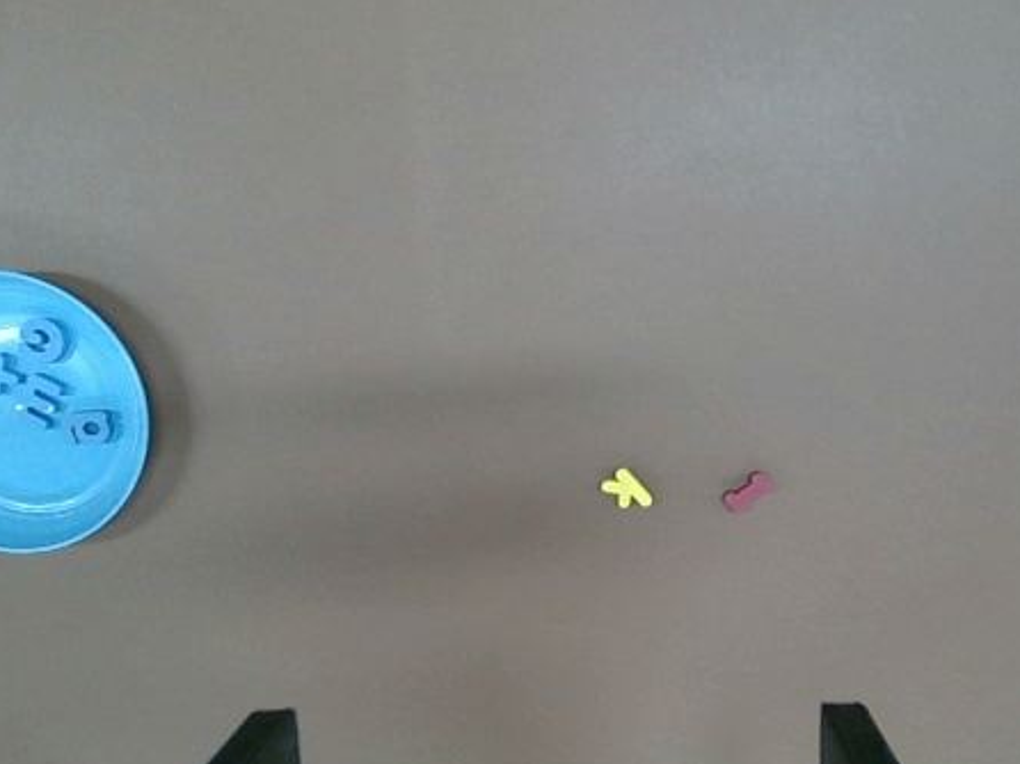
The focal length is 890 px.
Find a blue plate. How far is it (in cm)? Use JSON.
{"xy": [14, 417], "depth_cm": 61.9}
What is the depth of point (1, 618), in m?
0.658
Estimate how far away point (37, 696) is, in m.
0.670
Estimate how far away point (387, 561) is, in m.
0.645
